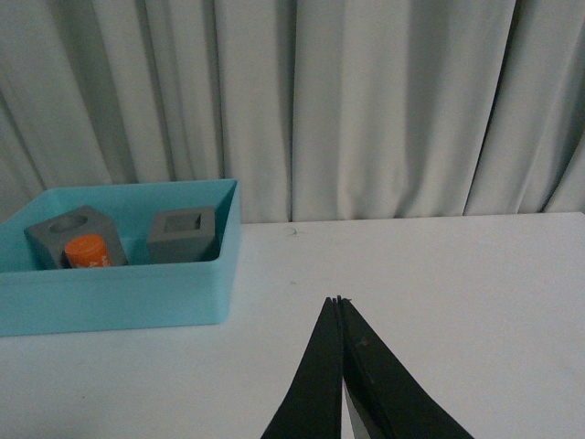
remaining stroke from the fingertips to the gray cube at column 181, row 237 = 33 cm
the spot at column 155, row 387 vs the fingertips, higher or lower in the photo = Lower
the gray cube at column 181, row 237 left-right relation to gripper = Left
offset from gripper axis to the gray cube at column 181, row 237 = 16 cm left, then 19 cm down
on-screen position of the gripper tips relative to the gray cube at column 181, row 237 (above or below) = Below
